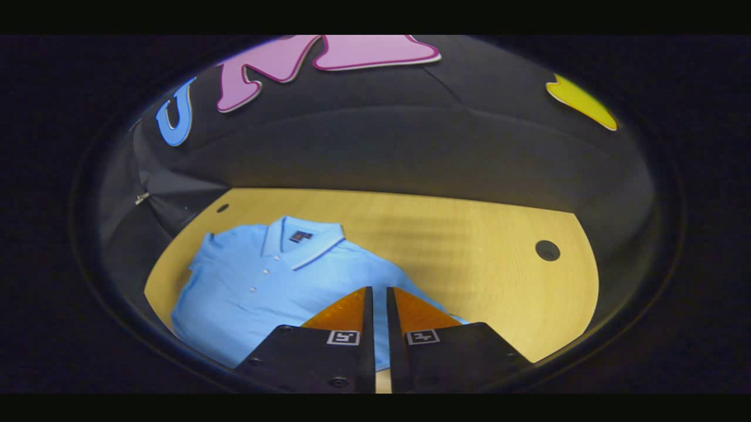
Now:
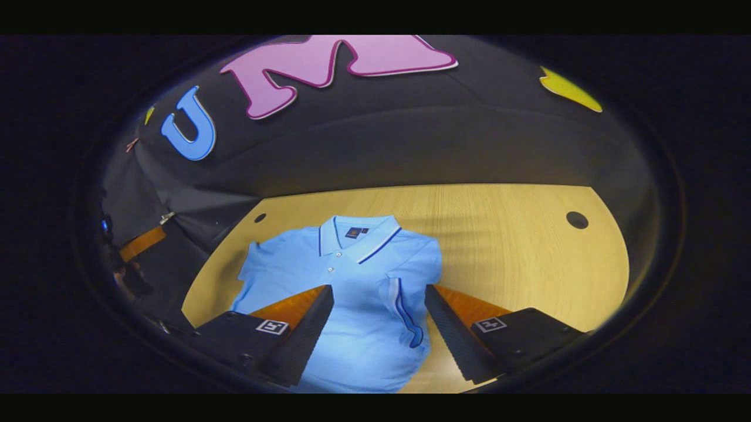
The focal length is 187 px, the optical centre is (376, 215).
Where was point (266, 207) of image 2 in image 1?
[231, 197]
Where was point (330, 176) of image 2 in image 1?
[290, 173]
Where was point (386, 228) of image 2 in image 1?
[329, 236]
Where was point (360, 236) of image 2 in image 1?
[302, 241]
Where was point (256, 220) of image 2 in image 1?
[218, 210]
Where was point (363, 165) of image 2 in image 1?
[322, 166]
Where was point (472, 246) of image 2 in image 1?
[417, 268]
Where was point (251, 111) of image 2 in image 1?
[220, 104]
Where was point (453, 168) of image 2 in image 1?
[417, 179]
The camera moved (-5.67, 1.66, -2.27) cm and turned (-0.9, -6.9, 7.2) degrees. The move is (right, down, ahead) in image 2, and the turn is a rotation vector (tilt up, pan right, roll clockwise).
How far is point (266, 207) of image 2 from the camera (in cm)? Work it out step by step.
In image 1: (231, 197)
Lens distortion: too large to triangulate
Estimated depth ≈ 60.3 cm
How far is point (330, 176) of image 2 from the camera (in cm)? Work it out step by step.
In image 1: (290, 173)
Lens distortion: too large to triangulate
Estimated depth ≈ 47.3 cm
